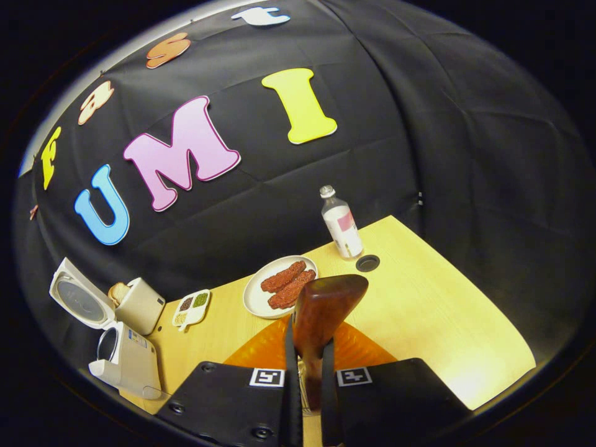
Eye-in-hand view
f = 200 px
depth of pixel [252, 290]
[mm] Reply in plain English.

Pixel [252, 290] appears at a camera distance of 488 mm.

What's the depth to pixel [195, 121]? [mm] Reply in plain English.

Seen from the camera, pixel [195, 121] lies at a depth of 473 mm.

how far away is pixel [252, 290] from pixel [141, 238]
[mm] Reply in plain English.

Taking depth into account, pixel [141, 238] and pixel [252, 290] are 502 mm apart.

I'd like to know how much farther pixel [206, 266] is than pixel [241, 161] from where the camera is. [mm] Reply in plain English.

The difference in camera distance, pixel [206, 266] minus pixel [241, 161], is 115 mm.

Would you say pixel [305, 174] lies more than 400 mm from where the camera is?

yep

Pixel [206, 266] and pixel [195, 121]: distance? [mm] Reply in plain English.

The distance separating pixel [206, 266] and pixel [195, 121] is roughly 562 mm.

